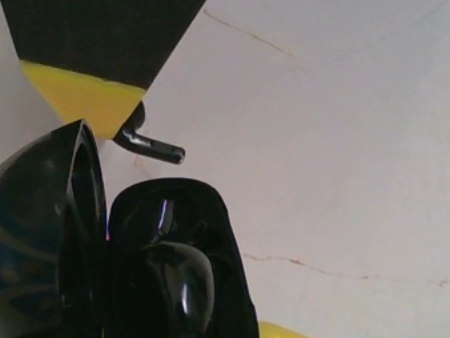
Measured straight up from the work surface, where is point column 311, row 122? 0 millimeters
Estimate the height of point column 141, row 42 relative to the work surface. 81 millimeters
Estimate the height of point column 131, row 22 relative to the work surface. 87 millimeters
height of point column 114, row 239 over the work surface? 84 millimeters
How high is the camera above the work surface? 156 millimeters
